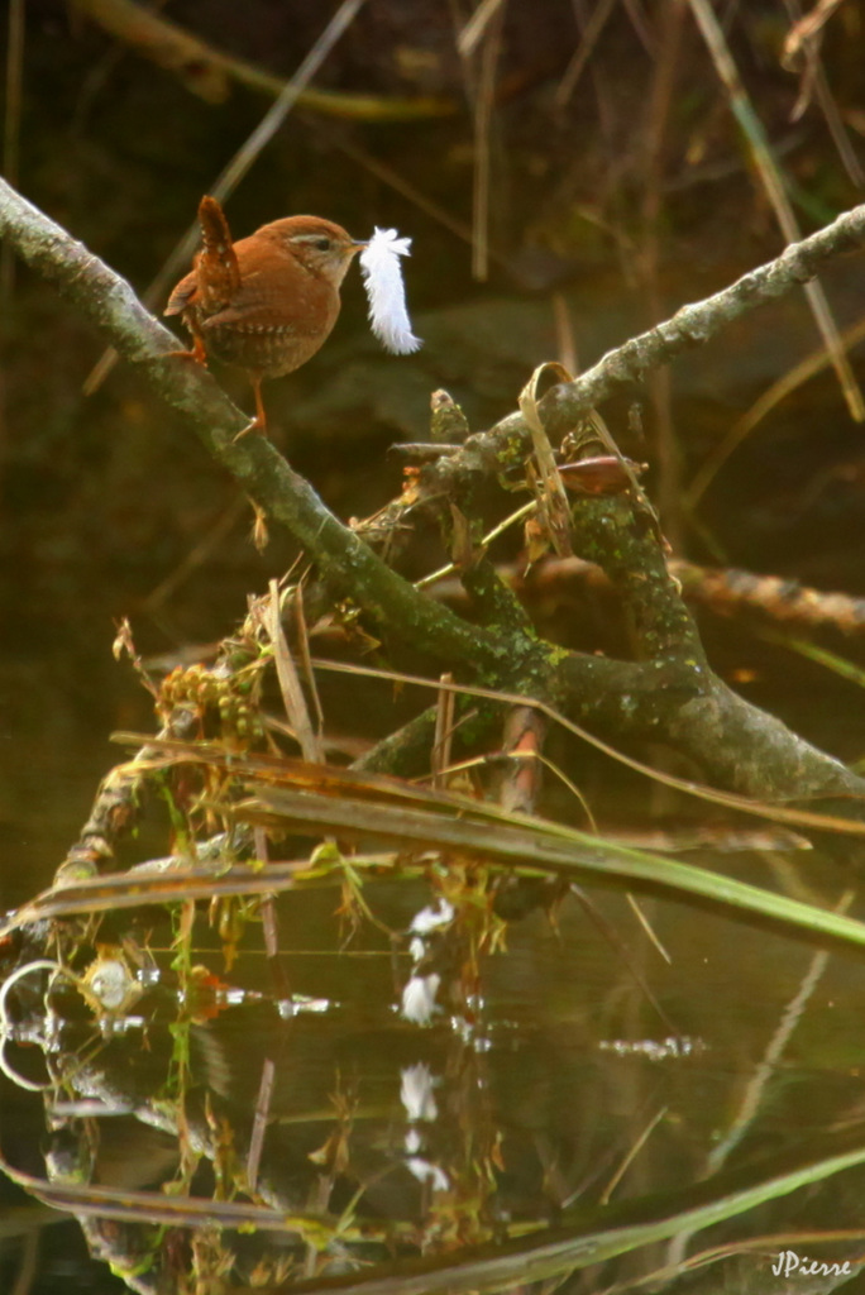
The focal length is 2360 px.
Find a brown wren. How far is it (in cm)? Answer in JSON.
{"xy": [263, 295], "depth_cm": 74.0}
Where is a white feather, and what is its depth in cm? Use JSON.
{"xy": [387, 291], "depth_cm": 75.9}
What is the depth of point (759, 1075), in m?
0.658
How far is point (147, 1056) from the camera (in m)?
0.666
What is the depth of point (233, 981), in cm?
72.0
